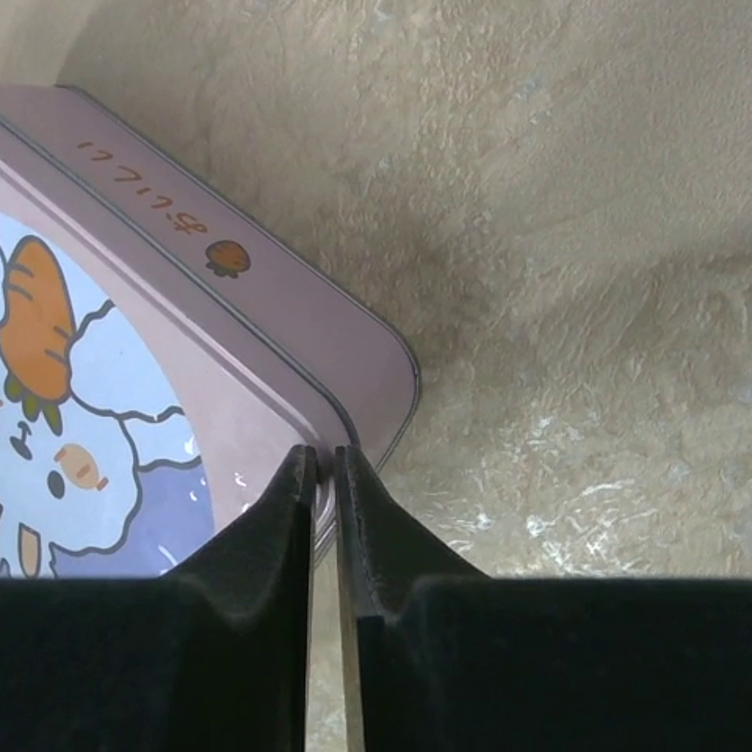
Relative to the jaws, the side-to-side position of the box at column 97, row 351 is 0.059 m to the left.
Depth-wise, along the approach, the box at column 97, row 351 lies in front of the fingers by 0.034 m.
